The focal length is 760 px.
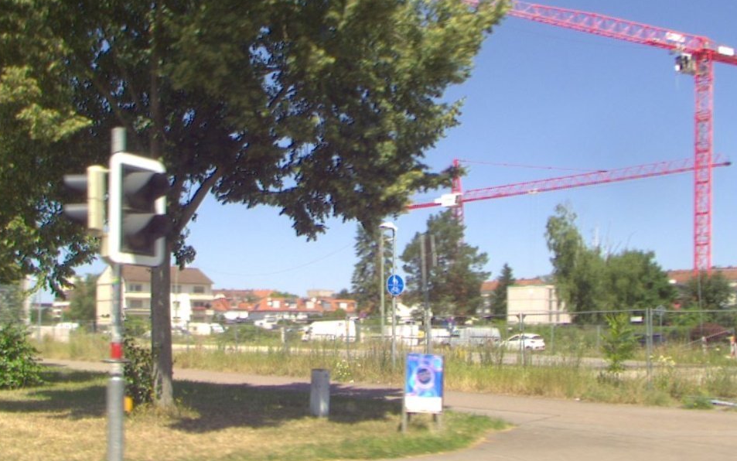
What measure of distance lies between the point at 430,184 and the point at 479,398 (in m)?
6.20

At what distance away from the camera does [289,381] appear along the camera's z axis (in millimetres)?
22697

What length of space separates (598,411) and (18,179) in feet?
39.8

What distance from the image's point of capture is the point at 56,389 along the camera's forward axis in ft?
64.7

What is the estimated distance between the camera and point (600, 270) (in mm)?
71979

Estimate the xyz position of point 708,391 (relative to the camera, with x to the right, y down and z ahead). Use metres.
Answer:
(7.98, 3.69, 18.43)

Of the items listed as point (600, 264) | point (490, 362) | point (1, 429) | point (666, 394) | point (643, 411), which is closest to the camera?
point (1, 429)

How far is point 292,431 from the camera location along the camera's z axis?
11.9 m

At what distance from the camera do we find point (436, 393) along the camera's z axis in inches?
734

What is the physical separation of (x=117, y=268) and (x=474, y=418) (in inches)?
314

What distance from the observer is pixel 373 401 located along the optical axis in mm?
16151

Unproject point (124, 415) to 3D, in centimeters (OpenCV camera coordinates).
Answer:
(-438, 318, 1308)

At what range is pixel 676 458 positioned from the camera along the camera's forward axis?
32.4 ft

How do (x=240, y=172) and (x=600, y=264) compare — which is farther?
(x=600, y=264)

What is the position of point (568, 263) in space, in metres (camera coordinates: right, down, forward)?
(18.80, 3.13, 74.06)

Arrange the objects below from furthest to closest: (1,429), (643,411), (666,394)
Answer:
(666,394) → (643,411) → (1,429)

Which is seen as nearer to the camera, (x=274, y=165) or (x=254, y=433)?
(x=254, y=433)

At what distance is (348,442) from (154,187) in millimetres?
6283

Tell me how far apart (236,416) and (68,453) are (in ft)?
14.0

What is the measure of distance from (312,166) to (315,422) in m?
4.36

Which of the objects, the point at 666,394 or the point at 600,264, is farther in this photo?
the point at 600,264

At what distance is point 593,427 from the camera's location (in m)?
12.6

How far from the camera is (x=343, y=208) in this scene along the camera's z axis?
12131mm
